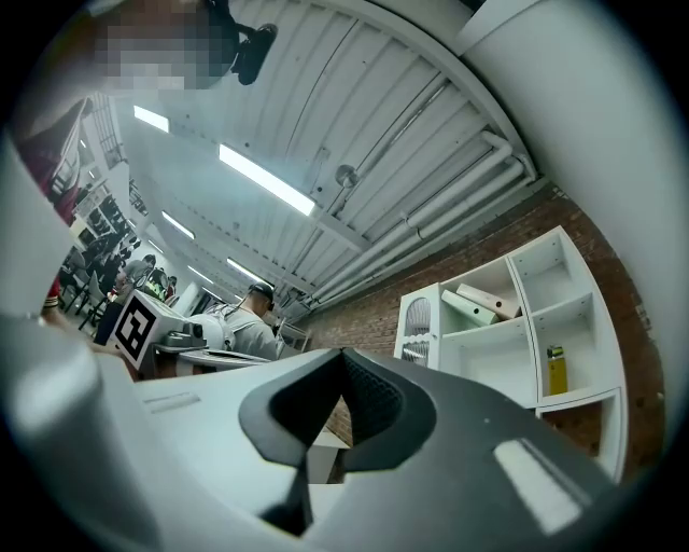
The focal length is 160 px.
Figure out whether the point at (326, 234) or the point at (335, 166) is nearer the camera.
Answer: The point at (335, 166).
Compute the depth of the point at (243, 244) in camera coordinates.
Answer: 3.07m.
Quick one: depth of the point at (454, 224)?
Answer: 1.20m.
Say the depth of the point at (339, 316).
Answer: 2.60m.
Kindly provide the distance between the point at (404, 218) and the point at (415, 294).
Answer: 0.71m.
1.4m: is the point at (415, 294) farther than that from the camera? Write 1 for yes and 0 for no.
Answer: 0
